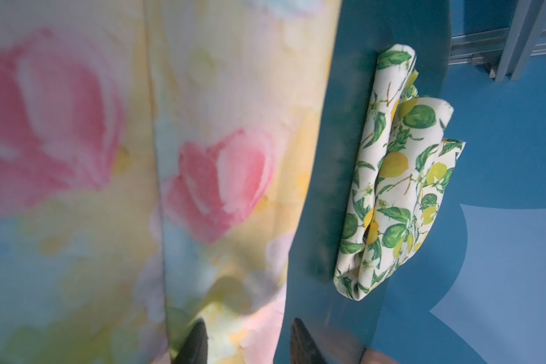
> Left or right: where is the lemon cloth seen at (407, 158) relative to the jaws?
right
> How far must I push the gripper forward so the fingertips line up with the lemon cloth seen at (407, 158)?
roughly 106 mm
